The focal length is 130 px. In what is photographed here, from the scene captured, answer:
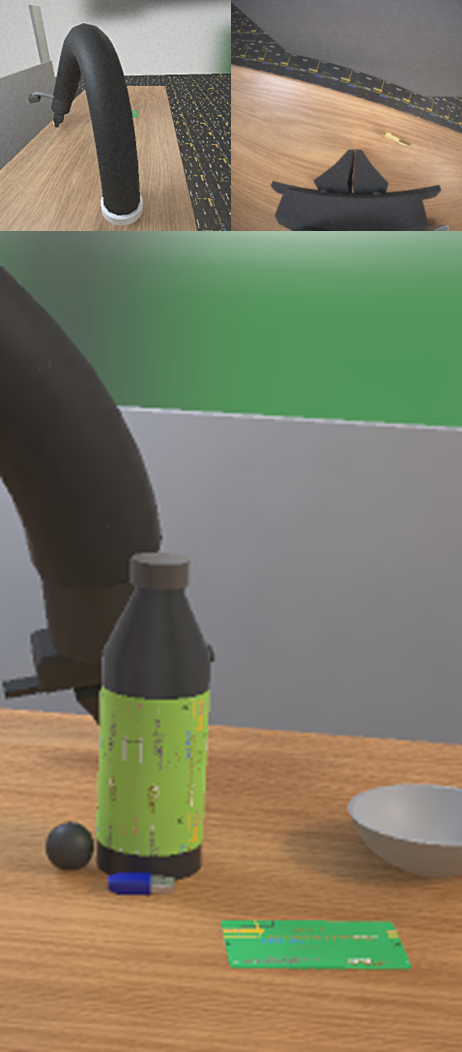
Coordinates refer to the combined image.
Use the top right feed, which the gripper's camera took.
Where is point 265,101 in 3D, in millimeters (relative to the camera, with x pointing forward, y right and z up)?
(121, -87, 14)

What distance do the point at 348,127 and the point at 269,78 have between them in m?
0.10

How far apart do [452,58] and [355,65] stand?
0.58 metres

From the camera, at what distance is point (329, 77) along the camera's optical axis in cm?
90.7

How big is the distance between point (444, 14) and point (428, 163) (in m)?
0.29

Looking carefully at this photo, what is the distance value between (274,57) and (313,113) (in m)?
1.04

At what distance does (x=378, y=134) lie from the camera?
0.13 metres

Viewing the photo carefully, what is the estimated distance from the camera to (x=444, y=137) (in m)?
0.13

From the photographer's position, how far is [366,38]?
400 mm

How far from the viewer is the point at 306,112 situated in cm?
12.4

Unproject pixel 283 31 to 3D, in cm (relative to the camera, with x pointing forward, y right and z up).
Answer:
(48.1, -31.4, 39.4)

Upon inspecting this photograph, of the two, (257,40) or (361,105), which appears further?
(257,40)

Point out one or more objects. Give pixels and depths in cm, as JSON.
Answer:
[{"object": "bolt", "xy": [395, 138], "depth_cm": 12.2}]

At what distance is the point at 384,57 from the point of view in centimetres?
52.3

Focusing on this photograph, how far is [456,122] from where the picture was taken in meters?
0.99

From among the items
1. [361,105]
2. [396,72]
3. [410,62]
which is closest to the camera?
[361,105]

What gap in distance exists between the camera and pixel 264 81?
0.387 ft

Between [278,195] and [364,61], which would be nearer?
[278,195]
